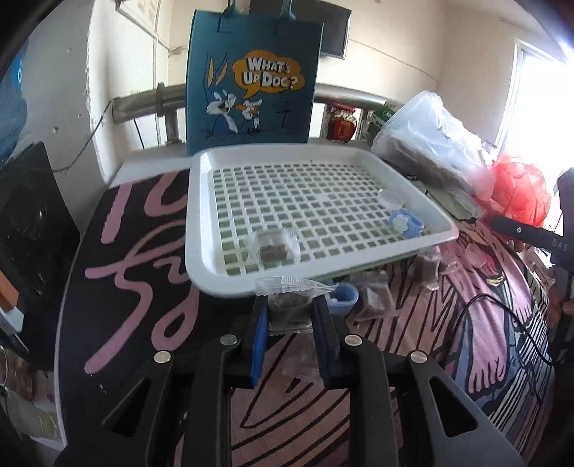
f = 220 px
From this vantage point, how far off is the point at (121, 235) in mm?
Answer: 199 millimetres.
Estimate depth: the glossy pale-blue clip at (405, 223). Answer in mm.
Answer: 230 millimetres.
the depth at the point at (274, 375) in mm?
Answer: 130 millimetres.
